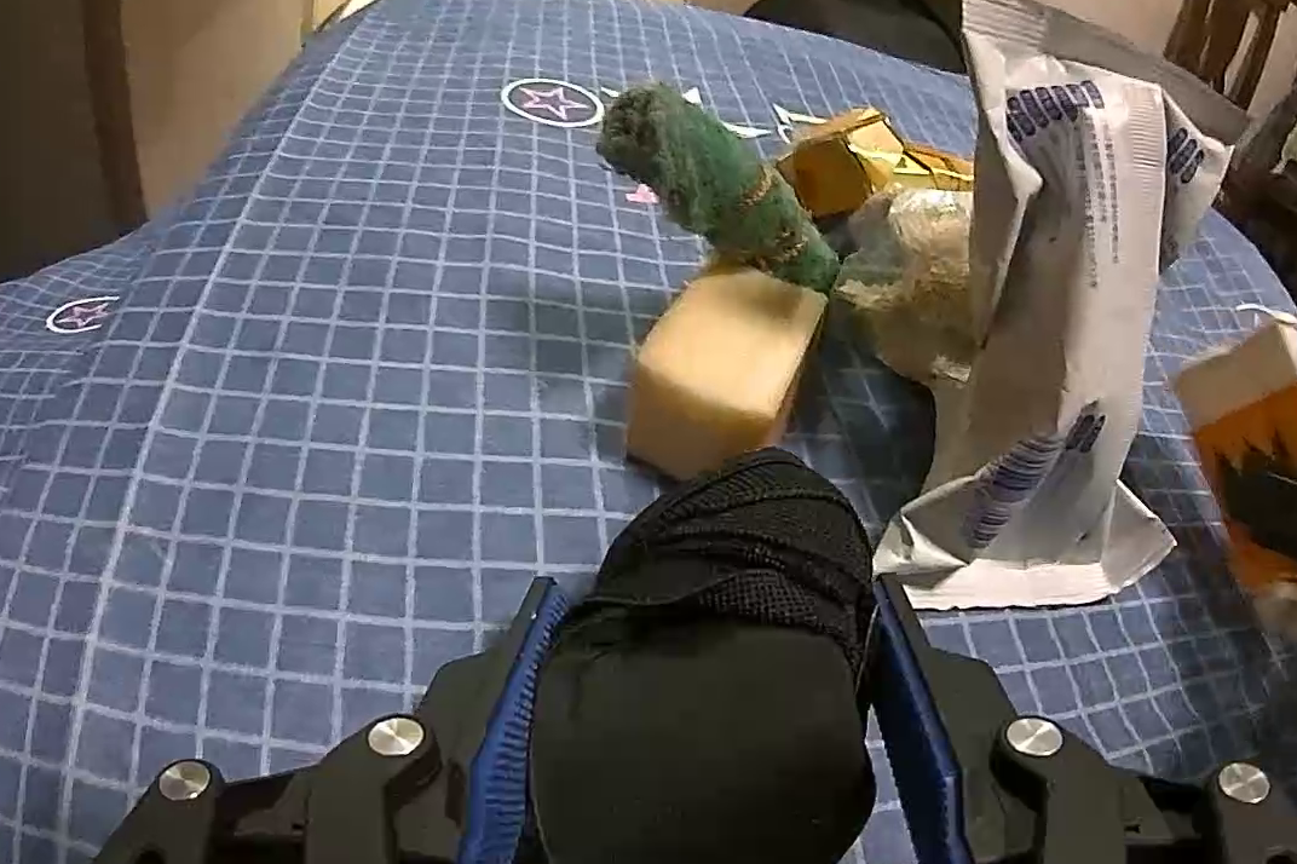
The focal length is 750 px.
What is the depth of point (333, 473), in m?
0.142
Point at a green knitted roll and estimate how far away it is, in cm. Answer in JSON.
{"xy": [719, 184], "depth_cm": 14.5}
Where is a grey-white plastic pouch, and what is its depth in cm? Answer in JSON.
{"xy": [1070, 305], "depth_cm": 13.2}
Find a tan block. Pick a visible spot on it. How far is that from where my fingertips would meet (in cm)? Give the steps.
Where the fingertips would meet: at (715, 597), depth: about 13.1 cm
Tan block: at (731, 366), depth: about 15.2 cm
Ahead = object depth - fingertip depth = 15.2 - 13.1 = 2.1 cm
Right of the fingertips: about 0.3 cm
Down from the fingertips: about -4.2 cm
Distance = sqrt(ahead^2 + right^2 + down^2) = sqrt(2.1^2 + 0.3^2 + (-4.2)^2) = 4.7 cm
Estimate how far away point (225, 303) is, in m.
0.164
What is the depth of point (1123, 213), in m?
0.130
